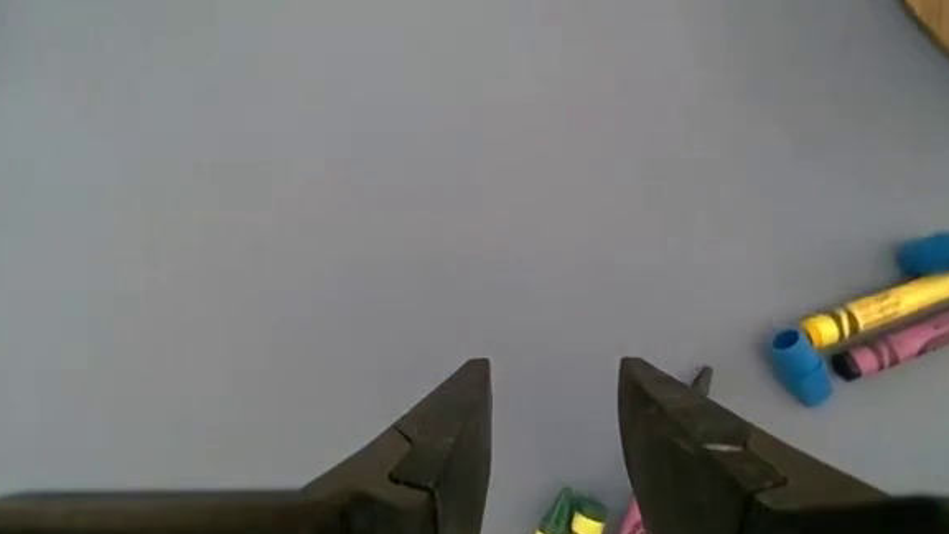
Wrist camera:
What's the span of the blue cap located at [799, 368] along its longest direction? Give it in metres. 0.024 metres
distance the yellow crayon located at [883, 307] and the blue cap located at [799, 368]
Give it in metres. 0.031 metres
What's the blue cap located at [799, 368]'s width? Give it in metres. 0.013 metres
